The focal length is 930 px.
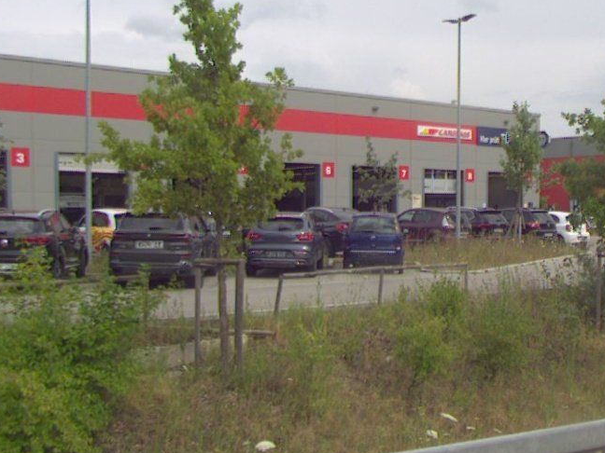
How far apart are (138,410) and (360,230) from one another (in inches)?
512

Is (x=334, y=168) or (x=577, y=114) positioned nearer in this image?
(x=577, y=114)

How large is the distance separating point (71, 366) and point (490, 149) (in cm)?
4343

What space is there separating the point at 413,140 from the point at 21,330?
126ft

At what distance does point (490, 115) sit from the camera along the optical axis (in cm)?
5235

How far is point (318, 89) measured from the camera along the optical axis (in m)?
45.3

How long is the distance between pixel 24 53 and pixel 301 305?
2483 cm

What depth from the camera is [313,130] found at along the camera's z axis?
45.0 meters

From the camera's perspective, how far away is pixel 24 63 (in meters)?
37.1

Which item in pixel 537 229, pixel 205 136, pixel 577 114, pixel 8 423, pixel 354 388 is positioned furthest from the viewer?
pixel 537 229

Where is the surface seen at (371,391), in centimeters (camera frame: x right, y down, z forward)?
(110, 252, 1458)

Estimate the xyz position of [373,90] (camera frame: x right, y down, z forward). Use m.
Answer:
(3.72, -6.66, 47.30)

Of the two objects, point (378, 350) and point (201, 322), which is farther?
point (378, 350)

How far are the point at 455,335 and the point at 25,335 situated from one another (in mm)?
7276

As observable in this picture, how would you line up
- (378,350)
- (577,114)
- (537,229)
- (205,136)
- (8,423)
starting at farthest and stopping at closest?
(537,229), (577,114), (378,350), (205,136), (8,423)

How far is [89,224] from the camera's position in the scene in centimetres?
2389

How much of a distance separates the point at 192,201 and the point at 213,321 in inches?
92.5

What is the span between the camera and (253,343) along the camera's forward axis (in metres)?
14.9

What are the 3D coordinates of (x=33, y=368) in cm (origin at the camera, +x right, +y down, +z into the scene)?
(-323, 166, 1146)

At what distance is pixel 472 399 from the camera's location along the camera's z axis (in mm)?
15119

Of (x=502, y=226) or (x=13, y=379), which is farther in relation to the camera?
(x=502, y=226)

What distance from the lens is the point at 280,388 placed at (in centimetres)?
1380

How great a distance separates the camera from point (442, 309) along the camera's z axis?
1644 centimetres
